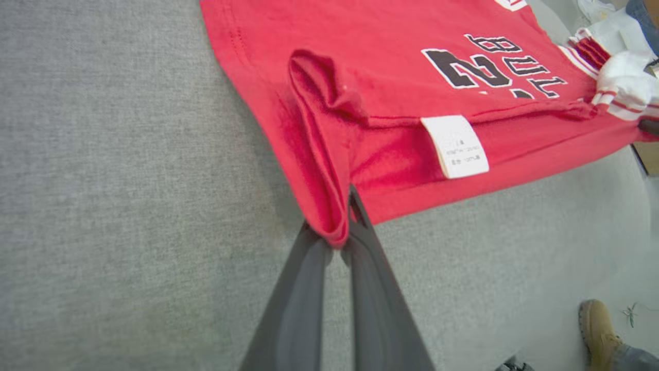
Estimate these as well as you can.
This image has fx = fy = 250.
depth of the spot at <423, 70>
Use centimeters. Round it. Return JSON.
=> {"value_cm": 18}
Camera distance of the spot at <591, 45> in centimeters? Round it. Return JSON.
=> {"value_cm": 35}
Estimate how far the spot at <179, 270> lies from the spot at <462, 205> in the physical scene. Use centimeters. Round it. Return JSON.
=> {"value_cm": 19}
At what distance from the camera does the spot at <573, 289> appear in centimeters? Round it. Return JSON.
=> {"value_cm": 24}
How far do you reckon the spot at <546, 203> is from the spot at <429, 315> in centimeters? Round it. Return JSON.
=> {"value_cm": 18}
